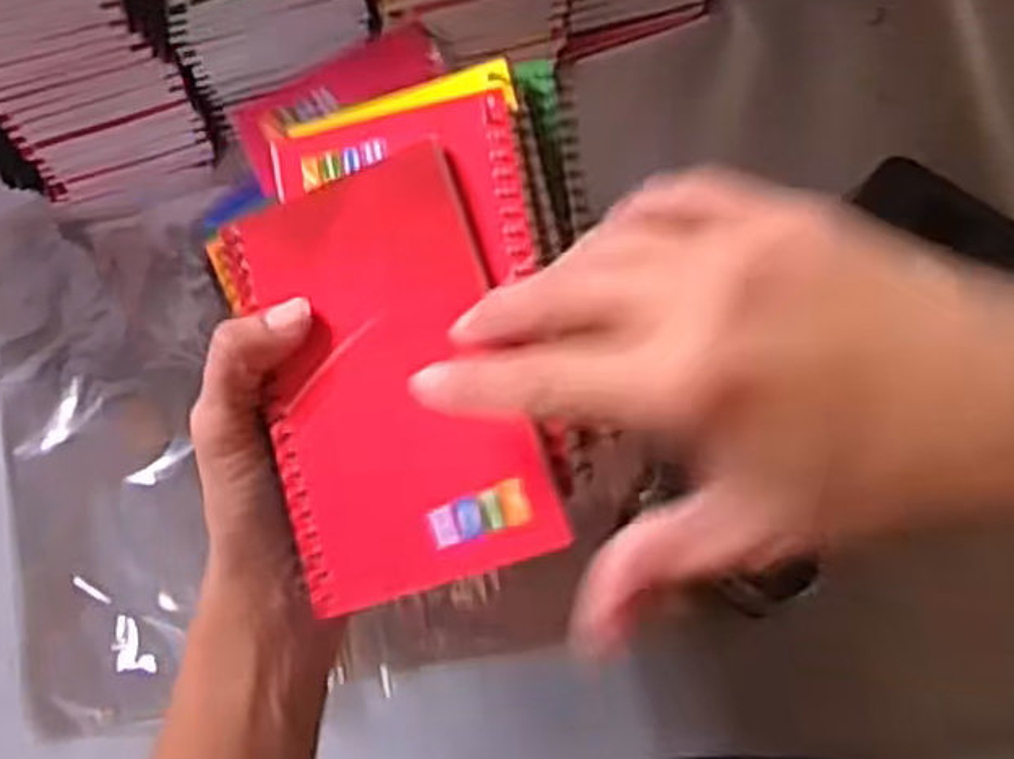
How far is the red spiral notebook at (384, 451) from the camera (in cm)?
35.0
